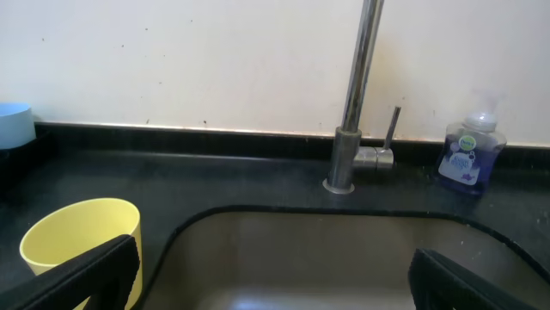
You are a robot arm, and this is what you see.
**How far is it from the fingertips to the yellow cup @ (84, 224)?
Options: 54mm | 110mm | 461mm | 225mm**
225mm

**teleop check: sideways distance from claw to the blue soap bottle @ (474, 143)?
Options: left 297mm | right 297mm**
right 297mm

**How much more forward travel do the fingers need to be level with the faucet @ (352, 156)?
Options: 291mm | 155mm**
291mm

**With 160mm more along my pointing direction, would I still be short of the blue soap bottle @ (474, 143)?
Options: No | Yes**
Yes

